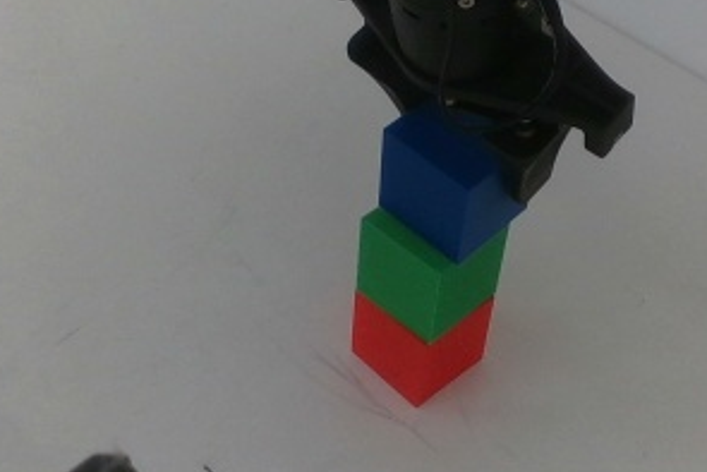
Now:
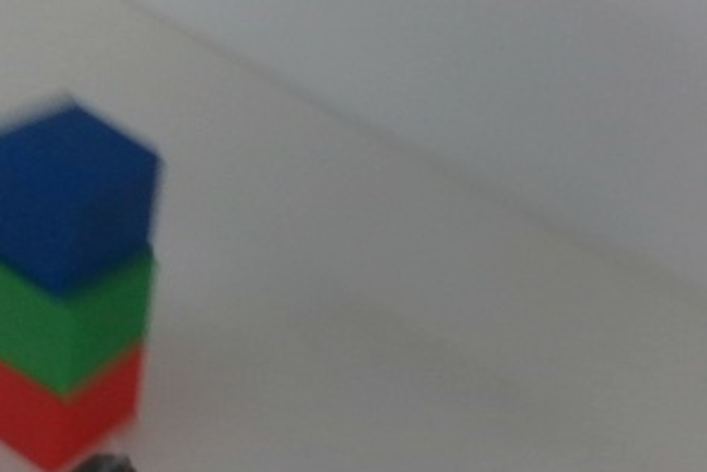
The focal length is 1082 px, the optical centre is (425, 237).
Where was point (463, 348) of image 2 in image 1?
out of view
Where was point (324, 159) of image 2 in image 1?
[657, 111]
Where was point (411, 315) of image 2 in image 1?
out of view
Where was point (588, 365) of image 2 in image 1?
out of view
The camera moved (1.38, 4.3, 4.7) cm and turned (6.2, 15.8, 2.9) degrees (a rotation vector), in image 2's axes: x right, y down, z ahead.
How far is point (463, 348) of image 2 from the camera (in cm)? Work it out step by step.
Same point in image 1: out of view, so can't triangulate
Estimated depth ≈ 60.1 cm
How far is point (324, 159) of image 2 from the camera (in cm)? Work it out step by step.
Same point in image 1: (657, 111)
Lens distortion: small
With the camera's turn undone = (657, 111) rotated by (-6.2, -15.8, -2.9) degrees = (351, 227)
Disparity in y = 227 − 159 = 68 px
Pixels from centre = 227 − 237 = -10 px
Depth = (focal length × move down − pixels from centre × move ahead) ÷ disparity = (1082 × 4.3 − (-10) × 4.7) ÷ 68 = (4652.6 − (-47)) ÷ 68 = 4699.6 ÷ 68 = 69.1 cm
